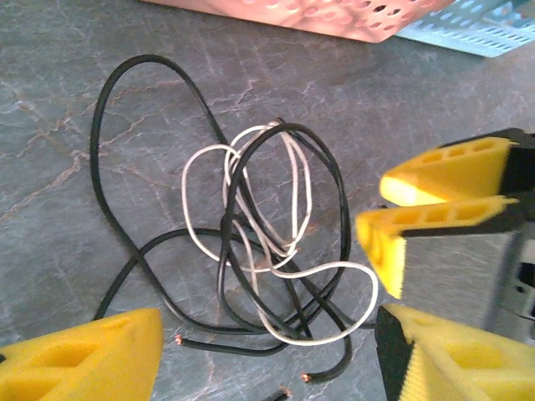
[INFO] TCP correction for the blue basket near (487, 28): Right 19.1 cm / up 8.4 cm
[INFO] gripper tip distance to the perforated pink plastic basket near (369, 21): 21.6 cm
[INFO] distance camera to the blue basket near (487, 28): 28.5 cm
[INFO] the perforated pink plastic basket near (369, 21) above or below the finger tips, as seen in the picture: Above
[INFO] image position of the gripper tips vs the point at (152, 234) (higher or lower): Lower
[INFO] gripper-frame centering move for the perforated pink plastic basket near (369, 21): Right 6.8 cm / up 8.6 cm
